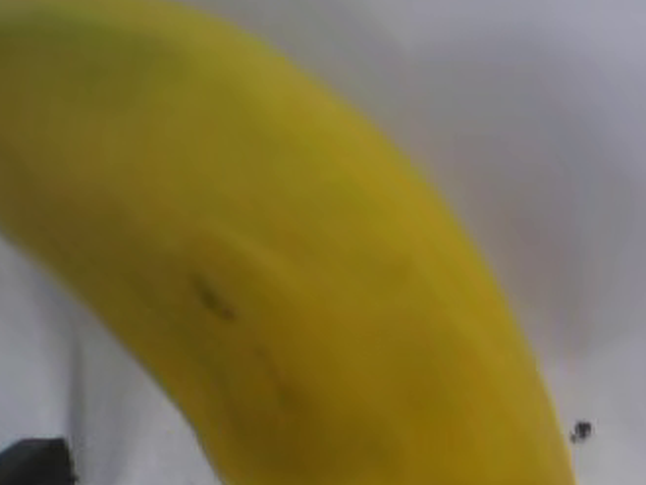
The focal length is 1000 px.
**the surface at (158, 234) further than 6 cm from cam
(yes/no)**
Yes

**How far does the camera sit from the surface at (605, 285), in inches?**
Somewhere near 5.1 in.

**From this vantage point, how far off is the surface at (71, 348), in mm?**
Close to 133 mm.

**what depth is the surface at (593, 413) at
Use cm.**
Maybe 13.2 cm.

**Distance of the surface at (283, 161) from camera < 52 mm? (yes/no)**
No

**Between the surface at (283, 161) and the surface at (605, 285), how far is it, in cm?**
Looks like 5.1 cm.

